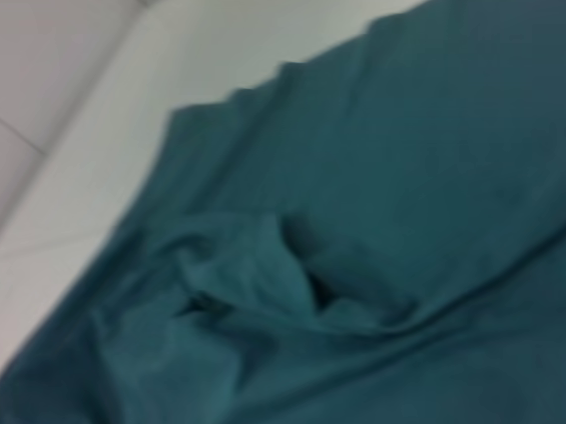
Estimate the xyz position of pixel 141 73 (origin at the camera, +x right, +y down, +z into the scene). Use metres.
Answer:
(-0.215, -0.211, 0.927)

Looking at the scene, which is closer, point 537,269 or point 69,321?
point 537,269

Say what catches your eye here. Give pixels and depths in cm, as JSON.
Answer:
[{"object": "creased shirt", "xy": [406, 221], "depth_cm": 39.5}]

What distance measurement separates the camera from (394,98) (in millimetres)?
486

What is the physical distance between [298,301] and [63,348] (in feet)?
0.839

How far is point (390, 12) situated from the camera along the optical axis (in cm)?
57.4

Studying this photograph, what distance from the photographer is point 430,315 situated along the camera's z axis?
0.337 meters

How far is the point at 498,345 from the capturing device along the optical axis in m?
0.306

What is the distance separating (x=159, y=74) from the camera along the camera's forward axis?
2.869ft

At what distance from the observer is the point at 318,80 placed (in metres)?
0.579

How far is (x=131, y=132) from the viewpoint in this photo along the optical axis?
0.806 meters

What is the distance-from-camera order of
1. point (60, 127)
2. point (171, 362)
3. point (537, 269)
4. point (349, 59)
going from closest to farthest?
point (537, 269), point (171, 362), point (349, 59), point (60, 127)

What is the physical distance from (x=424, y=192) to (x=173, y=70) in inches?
21.41

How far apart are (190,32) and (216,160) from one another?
369 millimetres

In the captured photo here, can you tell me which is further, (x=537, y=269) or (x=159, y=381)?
(x=159, y=381)

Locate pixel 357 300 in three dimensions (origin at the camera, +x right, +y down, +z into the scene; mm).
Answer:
(46, 55, 379)

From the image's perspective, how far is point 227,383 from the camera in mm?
405

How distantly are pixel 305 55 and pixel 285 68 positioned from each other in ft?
0.083
